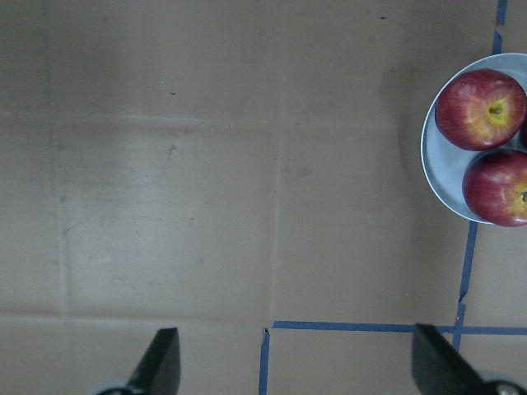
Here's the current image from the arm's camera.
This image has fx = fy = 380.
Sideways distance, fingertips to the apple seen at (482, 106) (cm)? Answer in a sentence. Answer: In the left-right direction, the apple seen at (482, 106) is displaced from the claw by 19.0 cm right.
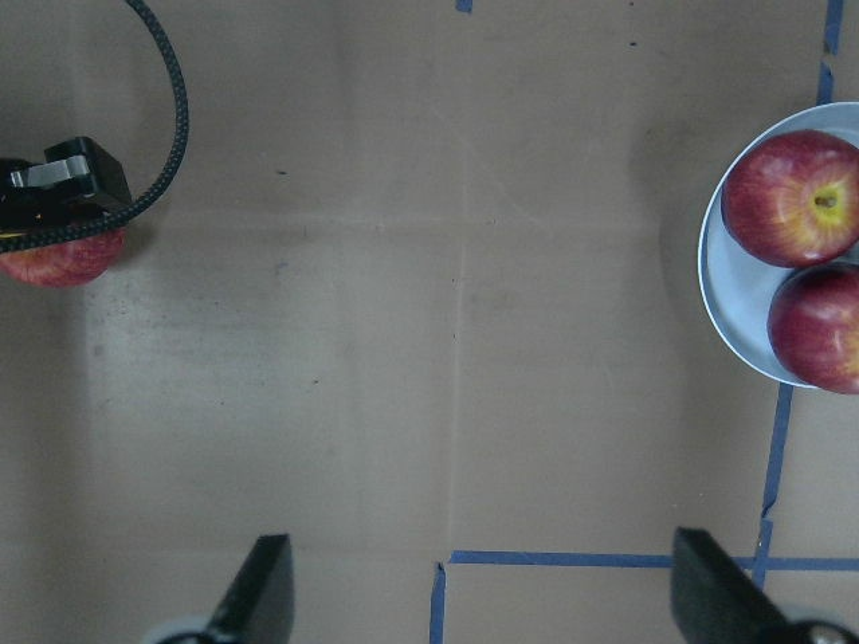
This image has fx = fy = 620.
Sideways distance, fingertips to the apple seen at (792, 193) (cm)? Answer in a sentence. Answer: In the left-right direction, the apple seen at (792, 193) is displaced from the claw by 18.7 cm right.
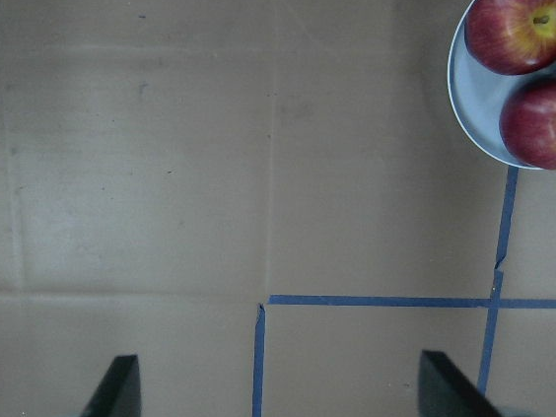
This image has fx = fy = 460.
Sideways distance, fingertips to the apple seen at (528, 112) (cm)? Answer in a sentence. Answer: In the left-right direction, the apple seen at (528, 112) is displaced from the claw by 22.5 cm right.
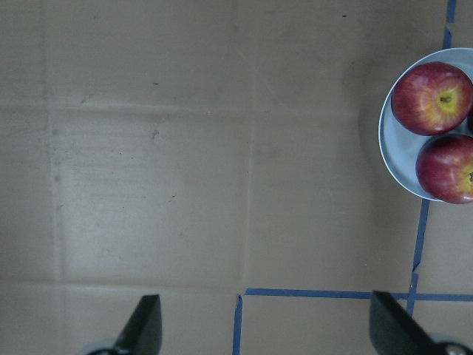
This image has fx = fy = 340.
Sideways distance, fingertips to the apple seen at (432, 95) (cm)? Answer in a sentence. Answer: In the left-right direction, the apple seen at (432, 95) is displaced from the claw by 18.9 cm right.
